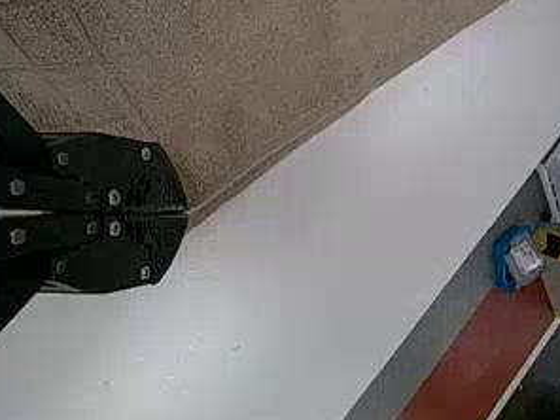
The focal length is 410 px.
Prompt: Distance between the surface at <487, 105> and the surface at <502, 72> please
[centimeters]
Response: about 4 cm

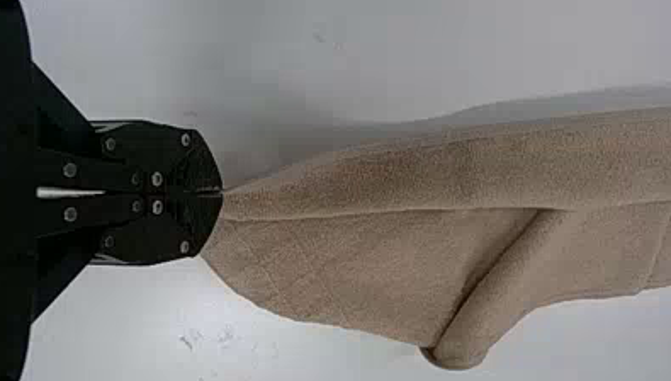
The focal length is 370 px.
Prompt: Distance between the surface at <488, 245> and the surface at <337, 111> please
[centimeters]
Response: about 17 cm

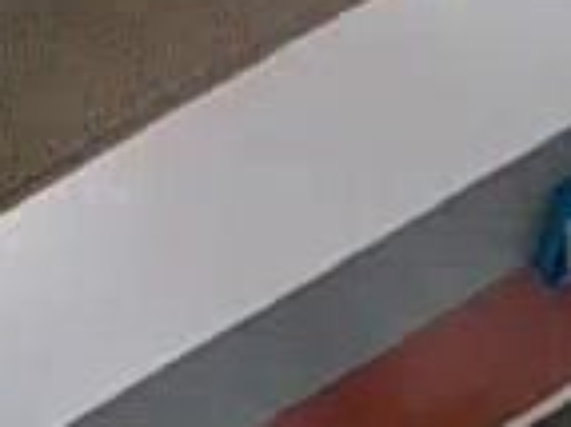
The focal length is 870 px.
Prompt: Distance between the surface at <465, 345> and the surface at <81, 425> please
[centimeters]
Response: about 112 cm

